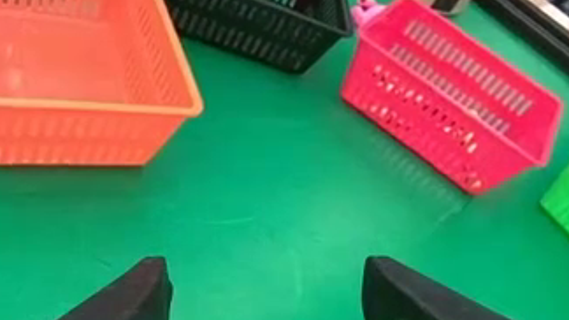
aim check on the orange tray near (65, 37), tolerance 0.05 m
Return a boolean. false
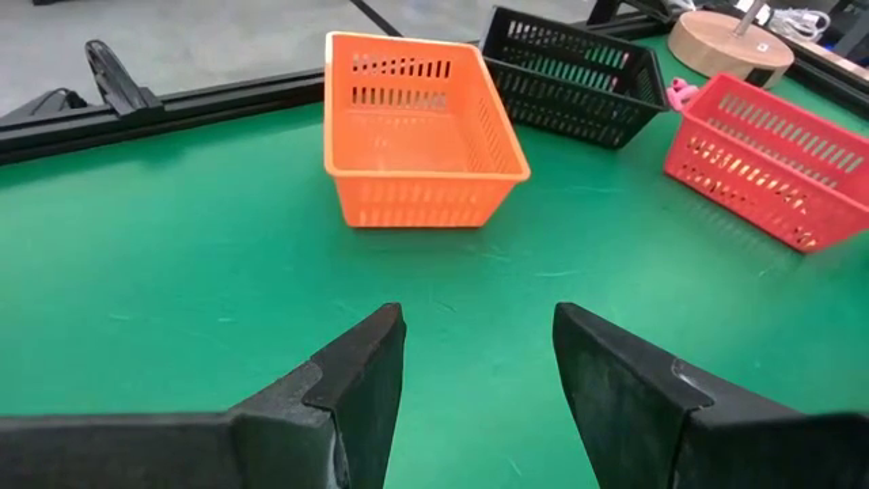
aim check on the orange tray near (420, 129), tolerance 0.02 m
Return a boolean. false
